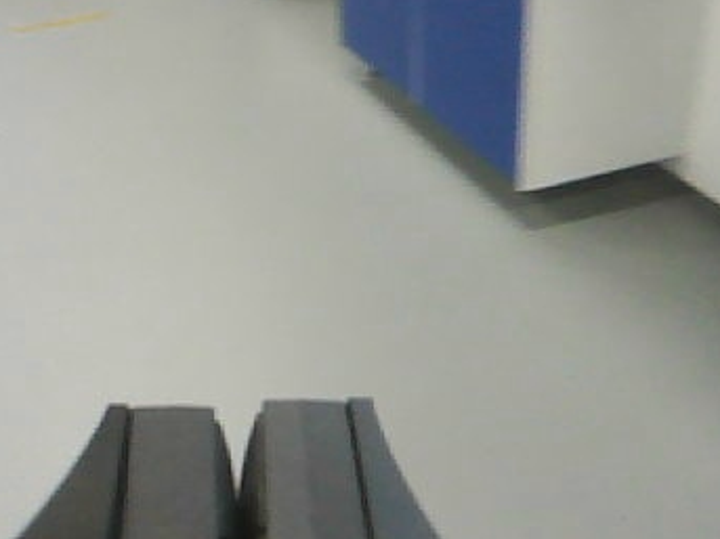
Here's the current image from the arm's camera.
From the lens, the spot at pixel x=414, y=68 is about 6.9 feet away.
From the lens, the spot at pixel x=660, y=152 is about 6.2 feet away.
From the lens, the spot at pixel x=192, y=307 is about 5.6 feet away.
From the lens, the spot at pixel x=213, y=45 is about 8.8 feet away.
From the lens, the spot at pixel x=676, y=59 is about 5.9 feet away.
